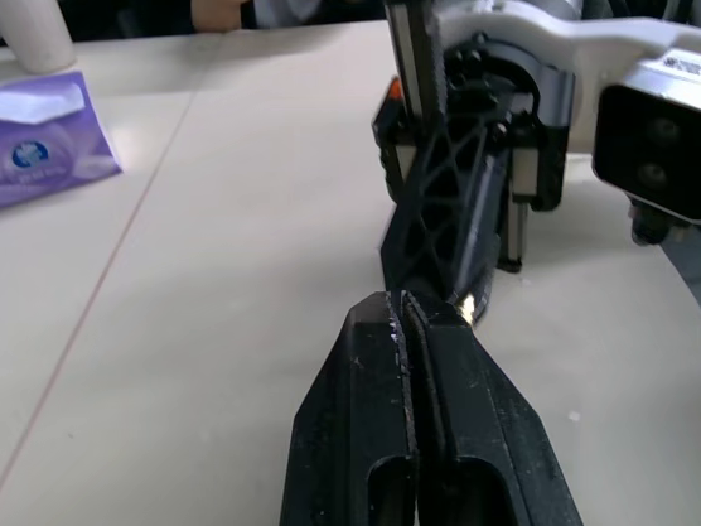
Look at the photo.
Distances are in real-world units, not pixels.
Point column 489, row 34 and point column 30, row 49 are 0.626 meters apart.
The distance separating point column 80, row 357 and point column 14, row 72 is roughly 0.502 meters.
The range from the camera to point column 30, row 49 is 0.582 meters.
The camera's distance to point column 414, row 418 comes out to 0.070 meters.
